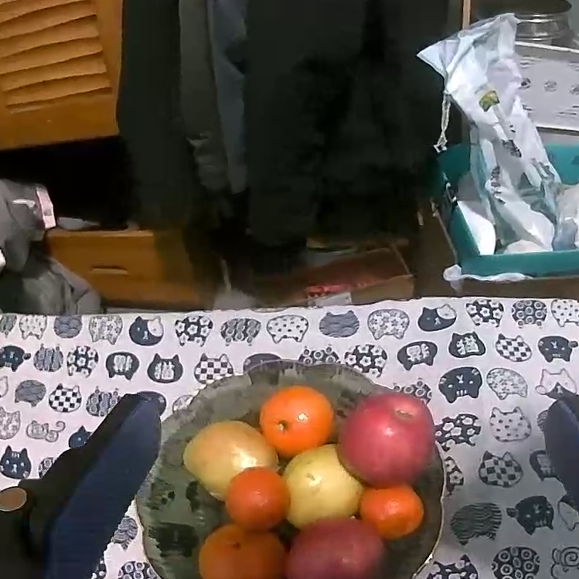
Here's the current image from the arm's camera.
Using the usual image convention with the origin at the top-left corner, which has a greater row index: the apple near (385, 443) or the orange near (239, 562)?
=> the orange
Seen from the camera, does reaching the yellow fruit near (222, 450) from its left put the hand between the apple and the yellow fruit near (222, 450)?
=> no
If x runs from the photo's left edge rightward, is the yellow fruit near (222, 450)'s x minus the apple's x negative?
=> yes
Viewed upside down, would the apple look higher in the photo than the orange near (239, 562)?
=> no
